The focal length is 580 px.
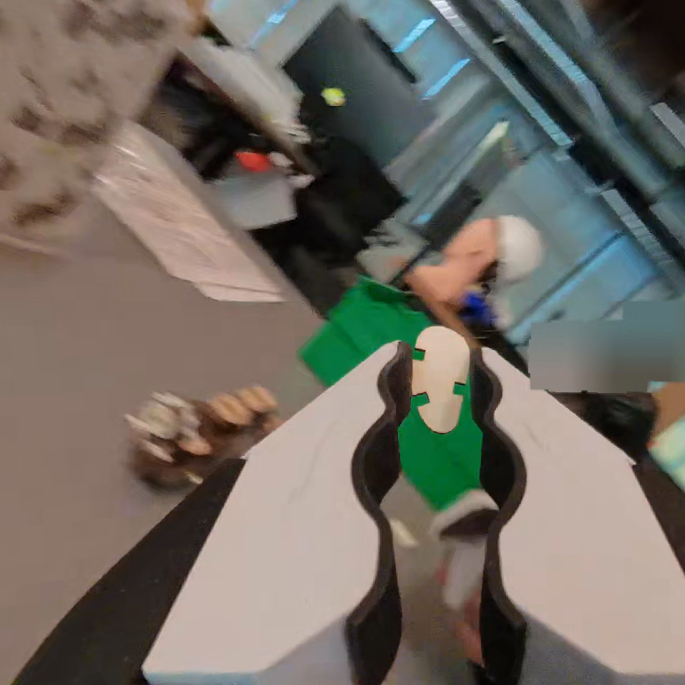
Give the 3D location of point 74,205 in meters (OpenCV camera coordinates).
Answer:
(-0.148, -0.074, 0.384)

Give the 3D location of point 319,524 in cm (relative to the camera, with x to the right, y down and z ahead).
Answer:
(-0.2, 2.7, 8.2)

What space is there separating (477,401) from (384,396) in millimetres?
25

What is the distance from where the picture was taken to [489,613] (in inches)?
2.75

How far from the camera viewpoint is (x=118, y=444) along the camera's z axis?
0.293 metres

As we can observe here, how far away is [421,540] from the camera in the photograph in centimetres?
47.4

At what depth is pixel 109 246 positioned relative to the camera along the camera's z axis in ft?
1.516

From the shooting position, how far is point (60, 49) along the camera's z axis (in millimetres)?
328

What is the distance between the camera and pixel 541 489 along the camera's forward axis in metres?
0.083

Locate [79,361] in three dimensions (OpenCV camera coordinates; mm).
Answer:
(-126, 14, 322)

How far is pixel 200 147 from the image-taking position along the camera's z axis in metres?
3.260

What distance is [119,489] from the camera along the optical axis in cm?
26.9

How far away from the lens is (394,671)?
305 mm
